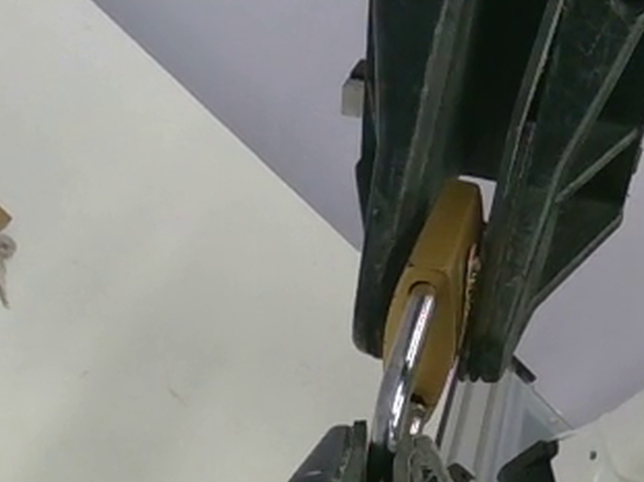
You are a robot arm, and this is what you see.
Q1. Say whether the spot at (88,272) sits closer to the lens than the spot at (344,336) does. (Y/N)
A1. Y

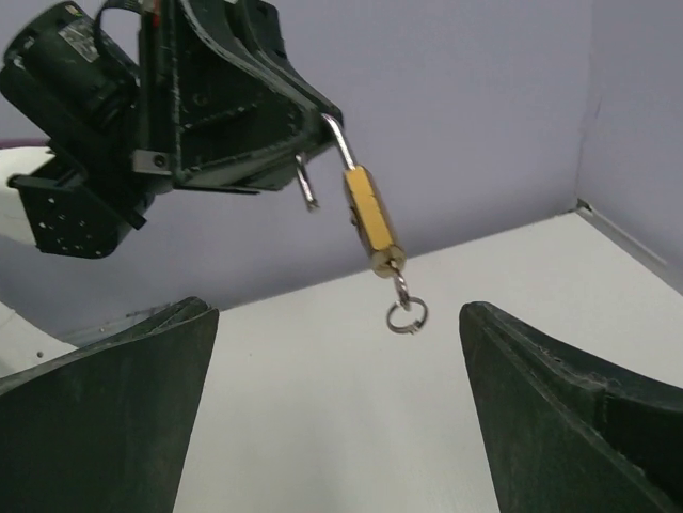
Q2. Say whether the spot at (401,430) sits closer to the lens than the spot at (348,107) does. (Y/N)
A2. Y

